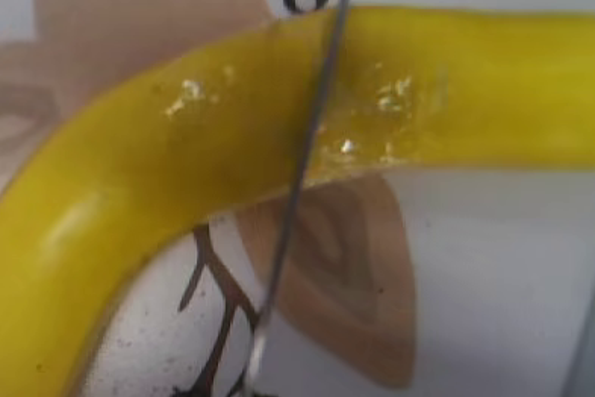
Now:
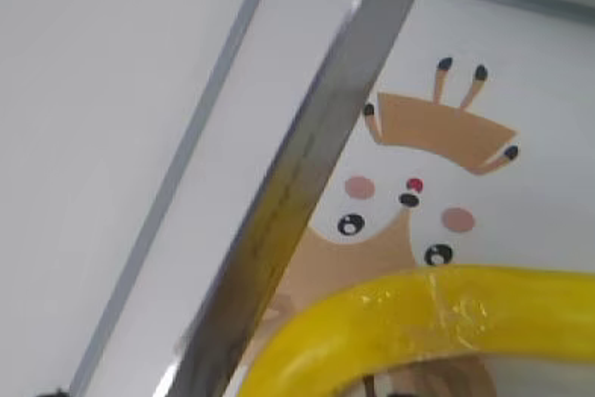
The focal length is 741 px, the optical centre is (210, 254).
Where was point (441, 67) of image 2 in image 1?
out of view
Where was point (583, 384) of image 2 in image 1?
[535, 199]
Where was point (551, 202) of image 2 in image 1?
out of view
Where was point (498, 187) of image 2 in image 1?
out of view
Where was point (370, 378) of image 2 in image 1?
[202, 227]
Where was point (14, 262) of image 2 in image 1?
out of view
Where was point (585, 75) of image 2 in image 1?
out of view
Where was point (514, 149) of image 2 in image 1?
out of view
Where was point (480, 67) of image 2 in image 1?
out of view
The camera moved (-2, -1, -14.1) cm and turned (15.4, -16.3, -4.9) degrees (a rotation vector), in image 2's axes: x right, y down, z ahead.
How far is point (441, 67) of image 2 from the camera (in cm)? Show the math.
Same point in image 1: out of view, so can't triangulate
Depth by eye ≈ 33.3 cm
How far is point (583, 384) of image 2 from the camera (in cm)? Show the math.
Same point in image 1: (535, 199)
Lens distortion: small
Without the rotation = (535, 199) rotated by (-15.4, 16.3, 4.9) degrees = (840, 456)
Parallax in x = 840 - 583 = 257 px
Pixels from centre = 840 - 210 = 630 px
Depth = (focal length * move right - pixels from centre * move ahead) / parallax = (741 * (-2) - 630 * (-14.1)) / 257 = (-1482 - (-8883)) / 257 = 7401 / 257 = 28.8 cm
